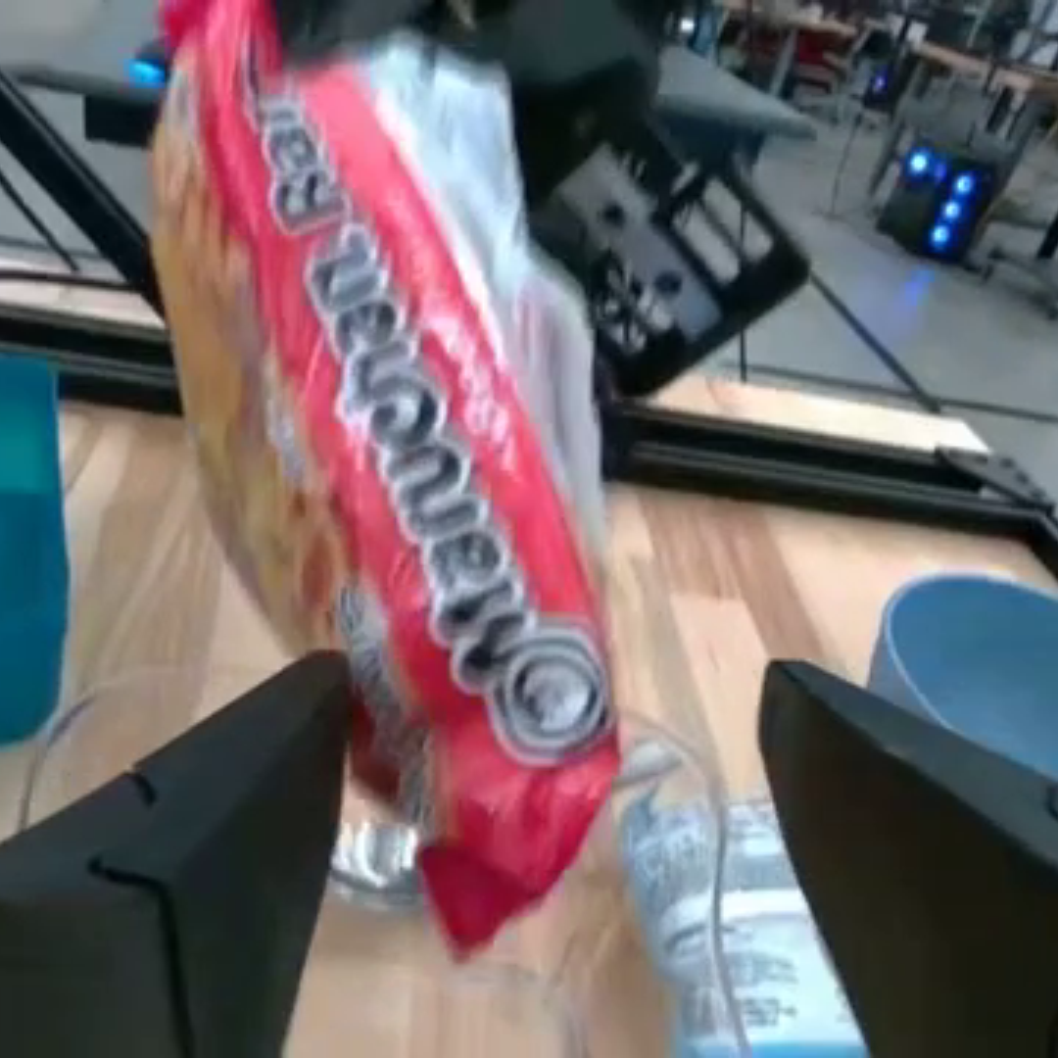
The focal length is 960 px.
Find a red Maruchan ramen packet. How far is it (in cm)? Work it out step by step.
Pixel: (383, 336)
Edges: (326, 63), (496, 928)
Size in the image = sqrt((496 - 326)^2 + (928 - 63)^2) = 882 px
True size ≈ 10.0 cm
Depth = focal length * true size / size in the image = 960 * 10.0 / 882 = 10.9 cm
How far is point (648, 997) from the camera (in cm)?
31.4
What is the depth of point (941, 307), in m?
4.23
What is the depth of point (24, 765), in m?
0.34
